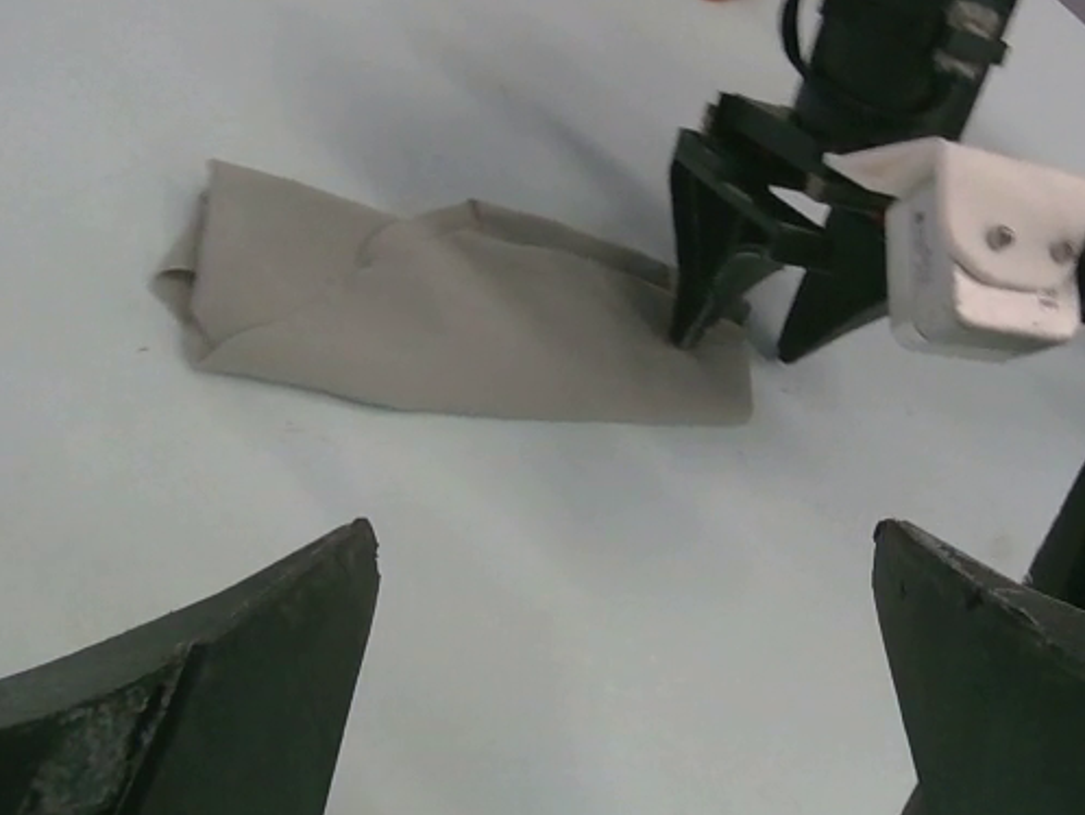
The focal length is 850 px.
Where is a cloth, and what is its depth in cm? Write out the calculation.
Position in the image: (476, 308)
Opposite edges: (164, 263), (746, 352)
Span in pixels = sqrt((746 - 164)**2 + (352 - 263)**2) = 589 px
Actual span ~ 23.0 cm
Distance = focal length * actual span / span in pixels = 850 * 23.0 / 589 = 33.2 cm
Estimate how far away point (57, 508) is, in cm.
25.9
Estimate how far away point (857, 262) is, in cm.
30.8
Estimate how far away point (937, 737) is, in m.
0.119
